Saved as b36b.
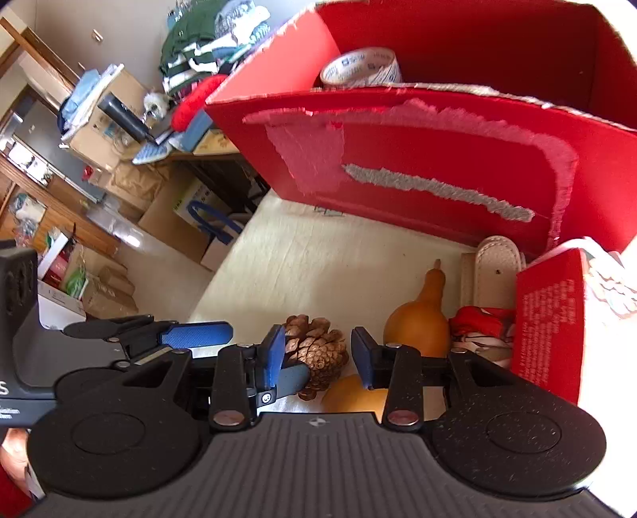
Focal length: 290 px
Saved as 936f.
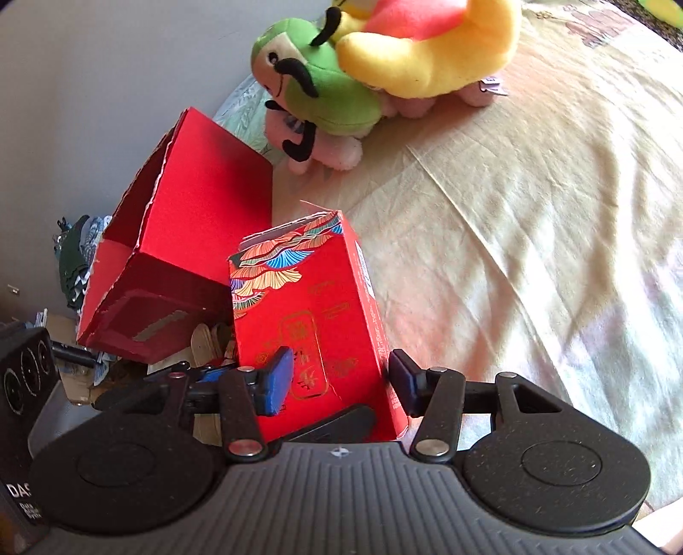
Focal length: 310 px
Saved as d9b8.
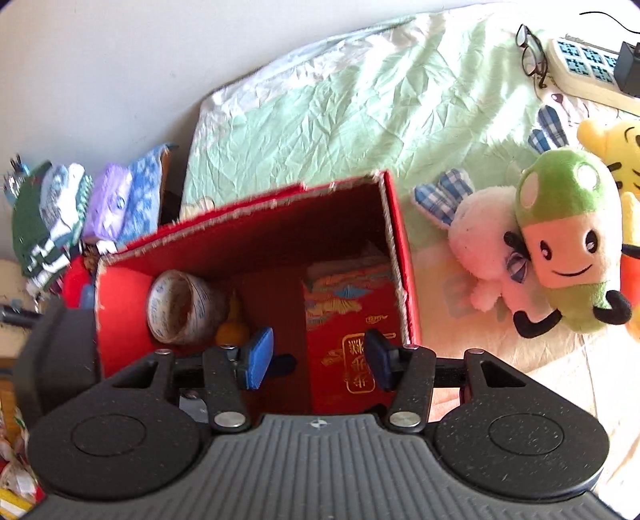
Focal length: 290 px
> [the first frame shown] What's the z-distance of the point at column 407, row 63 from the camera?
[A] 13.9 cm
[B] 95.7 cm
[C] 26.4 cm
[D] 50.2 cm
C
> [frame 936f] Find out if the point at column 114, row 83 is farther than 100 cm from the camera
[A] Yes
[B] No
B
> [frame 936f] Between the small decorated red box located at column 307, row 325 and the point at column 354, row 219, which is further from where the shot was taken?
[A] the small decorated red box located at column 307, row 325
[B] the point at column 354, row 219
B
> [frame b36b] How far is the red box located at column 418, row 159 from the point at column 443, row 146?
2.0 cm
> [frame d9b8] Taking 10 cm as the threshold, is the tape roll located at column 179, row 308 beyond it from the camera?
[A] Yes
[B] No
A
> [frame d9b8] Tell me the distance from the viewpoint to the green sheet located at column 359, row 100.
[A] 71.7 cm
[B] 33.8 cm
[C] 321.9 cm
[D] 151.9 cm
B
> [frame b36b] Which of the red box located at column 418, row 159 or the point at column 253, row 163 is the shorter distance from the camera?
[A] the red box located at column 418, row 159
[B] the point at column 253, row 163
A
